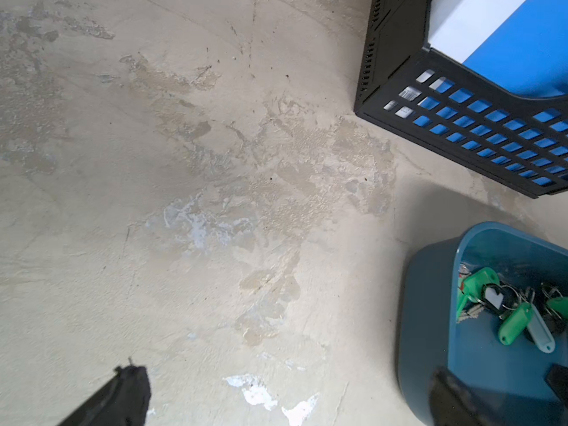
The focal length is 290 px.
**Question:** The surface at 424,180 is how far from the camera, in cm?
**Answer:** 29.7 centimetres.

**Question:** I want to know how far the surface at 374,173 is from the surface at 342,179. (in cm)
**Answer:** 3.7 centimetres.

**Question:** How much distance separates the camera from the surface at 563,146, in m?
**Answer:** 0.266 metres.

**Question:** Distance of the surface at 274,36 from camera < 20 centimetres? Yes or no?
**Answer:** No.

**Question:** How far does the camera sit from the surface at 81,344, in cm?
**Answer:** 18.2 centimetres.

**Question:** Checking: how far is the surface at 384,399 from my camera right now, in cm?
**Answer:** 23.6 centimetres.

